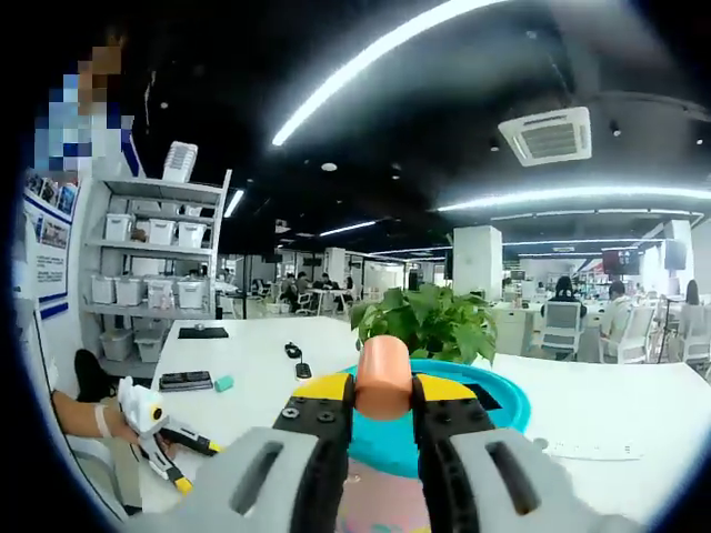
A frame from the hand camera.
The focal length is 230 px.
How far does the camera sit from the orange block at x=383, y=376, in metres?
0.10m
How far does the camera sit from pixel x=266, y=89, in metres?
1.58m
How far does the camera sit from pixel x=471, y=257, in metres?
5.61m
How far does the camera sit from pixel x=200, y=348, in metres?
0.72m
How far does the camera sit from pixel x=452, y=164, in metres?
2.89m
